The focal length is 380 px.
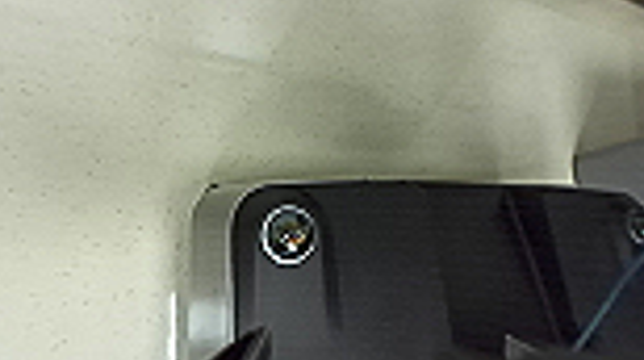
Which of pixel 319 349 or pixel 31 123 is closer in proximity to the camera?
pixel 319 349

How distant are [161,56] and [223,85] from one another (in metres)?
0.111

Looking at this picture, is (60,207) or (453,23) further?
(453,23)

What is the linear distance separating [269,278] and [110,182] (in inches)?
14.66

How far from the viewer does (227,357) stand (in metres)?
0.116

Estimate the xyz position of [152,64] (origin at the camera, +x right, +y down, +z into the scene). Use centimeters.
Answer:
(-28.3, -19.2, 64.0)

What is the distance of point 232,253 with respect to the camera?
34.8 centimetres

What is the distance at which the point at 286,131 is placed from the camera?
0.704 metres

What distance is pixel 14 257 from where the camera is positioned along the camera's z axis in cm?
53.0

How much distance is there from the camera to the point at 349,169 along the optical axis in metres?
0.737

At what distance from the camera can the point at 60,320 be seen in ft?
1.747

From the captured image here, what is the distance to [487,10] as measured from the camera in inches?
38.33

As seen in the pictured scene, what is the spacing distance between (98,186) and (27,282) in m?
0.158

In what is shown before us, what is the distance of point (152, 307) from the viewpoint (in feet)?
1.876

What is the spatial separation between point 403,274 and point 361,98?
1.526 feet

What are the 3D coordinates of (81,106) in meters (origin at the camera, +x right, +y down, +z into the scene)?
(-0.371, -0.113, 0.593)

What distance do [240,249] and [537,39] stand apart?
1.050 m

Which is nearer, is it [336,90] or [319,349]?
[319,349]

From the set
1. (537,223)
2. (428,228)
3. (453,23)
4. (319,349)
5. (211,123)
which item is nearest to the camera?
(319,349)

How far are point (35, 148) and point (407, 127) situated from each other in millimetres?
656

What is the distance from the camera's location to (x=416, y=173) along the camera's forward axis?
0.798 m

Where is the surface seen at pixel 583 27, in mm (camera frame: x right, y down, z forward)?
(774, -453, 1123)

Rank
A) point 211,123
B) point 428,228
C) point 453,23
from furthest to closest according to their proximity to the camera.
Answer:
point 453,23 > point 211,123 > point 428,228
